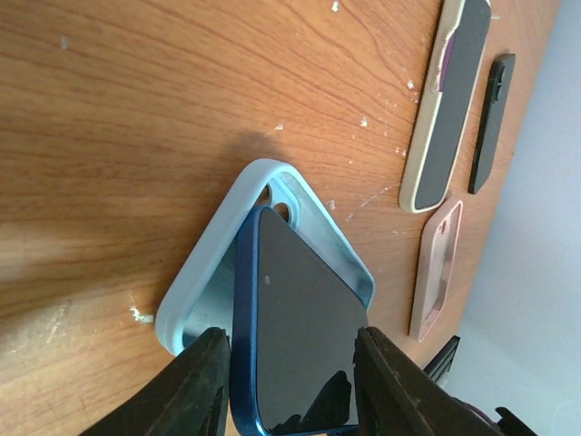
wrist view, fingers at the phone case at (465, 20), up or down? Go up to aim at the phone case at (465, 20).
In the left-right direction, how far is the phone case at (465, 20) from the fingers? I'd say 10.9cm right.
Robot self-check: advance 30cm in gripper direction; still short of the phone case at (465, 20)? No.
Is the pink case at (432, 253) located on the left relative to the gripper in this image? No.
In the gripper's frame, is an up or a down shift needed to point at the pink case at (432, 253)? In the tool frame, pointing straight at the pink case at (432, 253) requires the gripper to move down.
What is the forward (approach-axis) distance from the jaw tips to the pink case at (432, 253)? Estimated 20.8cm.
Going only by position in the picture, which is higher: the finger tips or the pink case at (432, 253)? In the picture, the pink case at (432, 253) appears higher than the finger tips.
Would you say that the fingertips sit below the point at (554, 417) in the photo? No.
